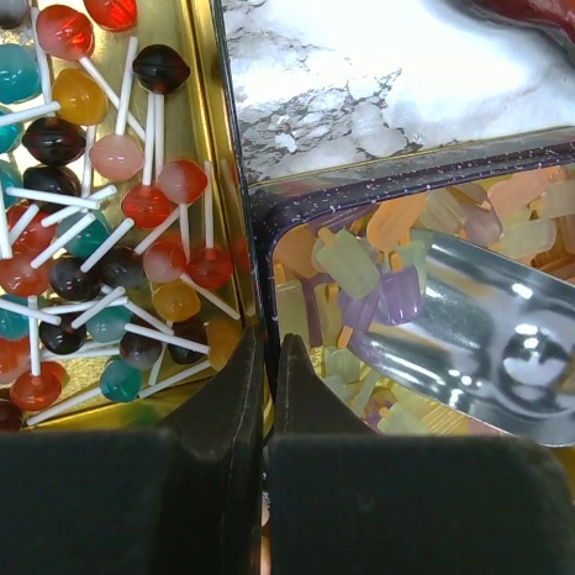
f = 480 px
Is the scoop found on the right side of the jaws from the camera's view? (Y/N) Y
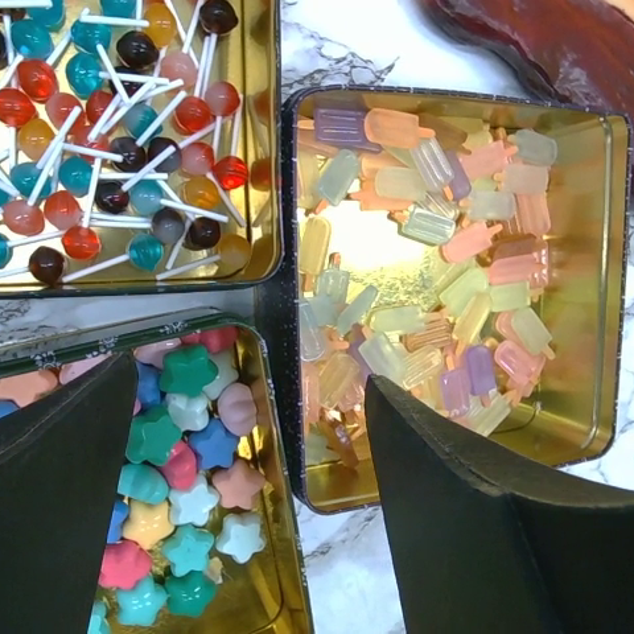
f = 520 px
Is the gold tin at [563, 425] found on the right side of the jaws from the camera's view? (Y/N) Y
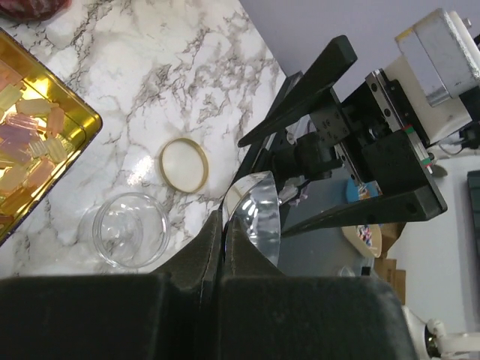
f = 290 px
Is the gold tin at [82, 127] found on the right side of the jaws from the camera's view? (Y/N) N
